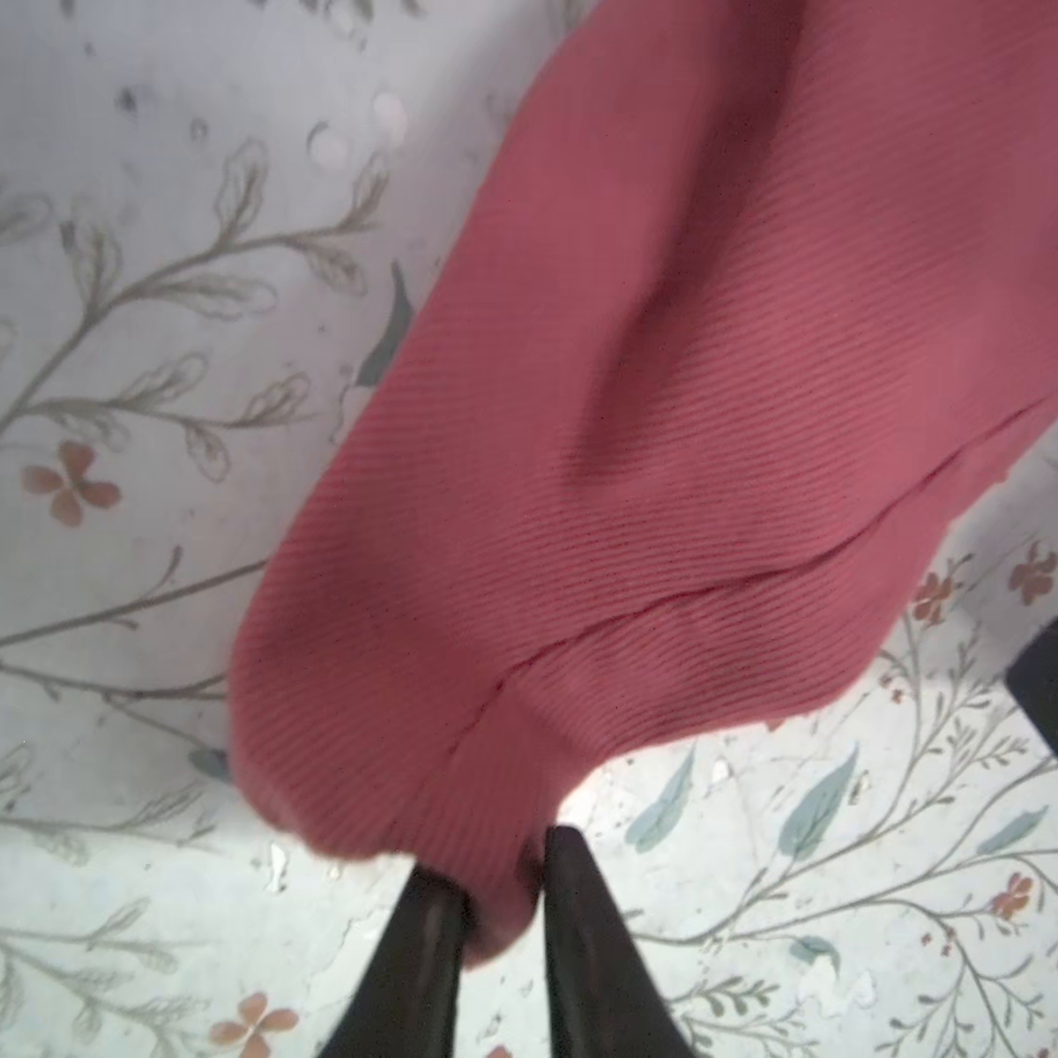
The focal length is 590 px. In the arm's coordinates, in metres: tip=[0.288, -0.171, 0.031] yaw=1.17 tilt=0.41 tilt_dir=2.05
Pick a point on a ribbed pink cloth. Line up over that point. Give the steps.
Ribbed pink cloth: at (719, 413)
Spot straight below the gripper: (507, 866)
Gap right in the image ≈ 0.036 m
Gap up in the image ≈ 0.066 m
Image right, in the arm's axes = (cos(yaw), sin(yaw)) = (cos(1.17), sin(1.17)) = (0.390, 0.921)
Image up, in the arm's axes = (-sin(yaw), cos(yaw)) = (-0.921, 0.390)
Move = gap right × image right + gap up × image up = 0.036 × (0.390, 0.921) + 0.066 × (-0.921, 0.390) = (-0.047, 0.059) m
Target = tip + move = (0.288, -0.171) + (-0.047, 0.059) = (0.241, -0.112) m
Length of the move = √((-0.047)² + 0.059²) = 0.075 m
Lined up before the move (within 0.02 m)? 0.075 ≥ 0.02, so no
